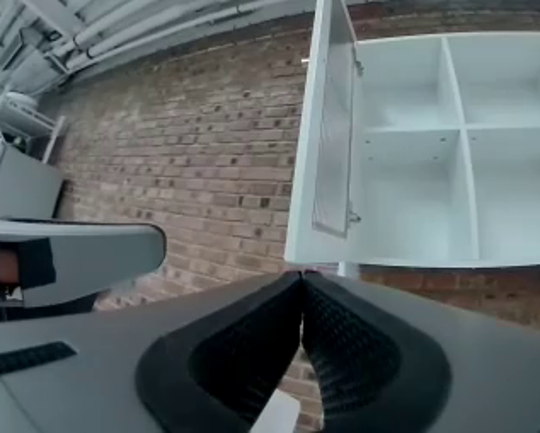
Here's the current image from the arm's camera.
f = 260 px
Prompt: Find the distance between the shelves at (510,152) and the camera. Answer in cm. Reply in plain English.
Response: In camera coordinates, the shelves at (510,152) have a depth of 53.5cm.

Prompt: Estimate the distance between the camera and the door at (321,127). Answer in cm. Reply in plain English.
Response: The door at (321,127) has a depth from the camera of 36.0cm.

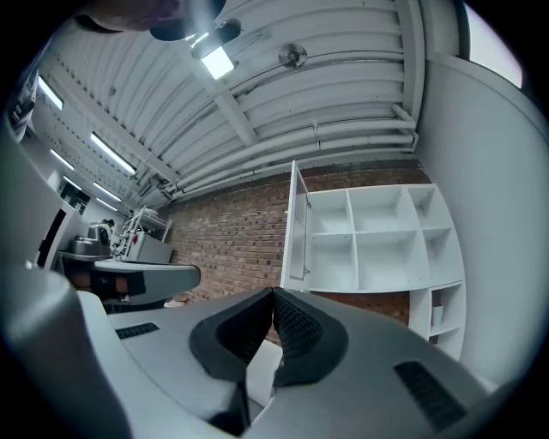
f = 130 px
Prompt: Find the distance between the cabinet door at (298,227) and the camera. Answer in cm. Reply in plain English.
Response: In camera coordinates, the cabinet door at (298,227) has a depth of 59.5cm.

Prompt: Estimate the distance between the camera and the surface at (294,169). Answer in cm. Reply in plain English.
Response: The surface at (294,169) has a depth from the camera of 65.1cm.

